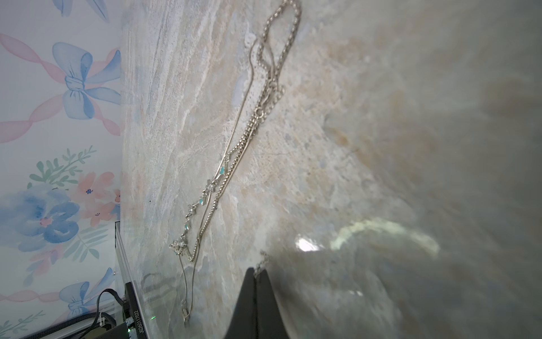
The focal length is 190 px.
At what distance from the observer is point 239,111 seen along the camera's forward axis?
113 millimetres

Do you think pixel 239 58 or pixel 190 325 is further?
pixel 190 325

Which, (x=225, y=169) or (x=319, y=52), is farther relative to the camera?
(x=225, y=169)

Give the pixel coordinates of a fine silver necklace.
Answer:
(263, 258)

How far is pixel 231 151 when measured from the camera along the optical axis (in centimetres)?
11.7

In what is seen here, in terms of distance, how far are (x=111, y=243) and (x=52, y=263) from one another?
0.392 ft

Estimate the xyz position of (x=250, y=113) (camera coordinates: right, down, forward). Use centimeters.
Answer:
(-0.5, -2.9, 10.6)

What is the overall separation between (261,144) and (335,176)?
0.140 feet

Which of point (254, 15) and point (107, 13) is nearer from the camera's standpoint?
point (254, 15)

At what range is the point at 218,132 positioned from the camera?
0.13m

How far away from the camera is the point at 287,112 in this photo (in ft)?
0.29

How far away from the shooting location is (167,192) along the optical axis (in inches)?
8.19

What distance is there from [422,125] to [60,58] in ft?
2.01

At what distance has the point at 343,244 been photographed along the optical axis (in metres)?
0.07

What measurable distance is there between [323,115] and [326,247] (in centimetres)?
4.9

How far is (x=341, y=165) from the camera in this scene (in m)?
0.07

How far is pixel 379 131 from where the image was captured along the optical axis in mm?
61

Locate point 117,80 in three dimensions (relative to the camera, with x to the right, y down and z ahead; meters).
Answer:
(-0.349, -0.204, 0.468)
